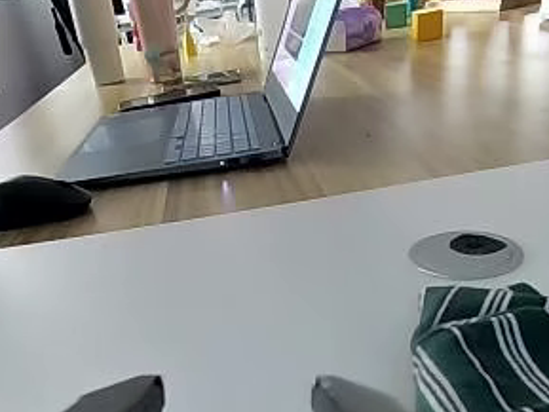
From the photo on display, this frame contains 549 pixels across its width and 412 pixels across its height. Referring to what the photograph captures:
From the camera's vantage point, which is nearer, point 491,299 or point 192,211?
point 491,299

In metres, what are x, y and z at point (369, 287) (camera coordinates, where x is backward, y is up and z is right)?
(-0.303, -0.043, 0.049)

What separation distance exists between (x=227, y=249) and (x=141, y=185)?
0.705 ft

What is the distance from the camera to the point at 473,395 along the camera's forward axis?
20.3 centimetres

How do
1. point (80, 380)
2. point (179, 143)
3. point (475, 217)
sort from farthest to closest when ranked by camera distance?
point (179, 143) → point (475, 217) → point (80, 380)

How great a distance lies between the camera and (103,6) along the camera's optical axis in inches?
45.11

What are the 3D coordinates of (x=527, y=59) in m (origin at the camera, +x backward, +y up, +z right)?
(-0.817, 0.175, 0.314)

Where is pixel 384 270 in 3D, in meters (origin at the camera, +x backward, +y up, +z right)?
(-0.316, -0.035, 0.059)

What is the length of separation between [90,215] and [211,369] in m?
0.281

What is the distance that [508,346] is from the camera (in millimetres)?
227

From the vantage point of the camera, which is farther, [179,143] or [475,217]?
[179,143]

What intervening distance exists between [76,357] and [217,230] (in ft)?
0.482

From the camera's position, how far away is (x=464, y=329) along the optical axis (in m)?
0.236

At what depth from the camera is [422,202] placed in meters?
0.393

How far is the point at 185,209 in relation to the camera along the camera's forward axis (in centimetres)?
47.5

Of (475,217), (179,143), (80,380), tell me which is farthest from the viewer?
(179,143)

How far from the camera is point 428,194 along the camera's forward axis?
15.81 inches

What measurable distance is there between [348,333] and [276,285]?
0.205ft

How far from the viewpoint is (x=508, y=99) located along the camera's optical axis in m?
0.651

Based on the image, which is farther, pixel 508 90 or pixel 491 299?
pixel 508 90

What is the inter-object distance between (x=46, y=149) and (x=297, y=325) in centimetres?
62.3

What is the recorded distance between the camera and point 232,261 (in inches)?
13.73

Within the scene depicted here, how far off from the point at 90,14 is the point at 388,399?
118.0 centimetres
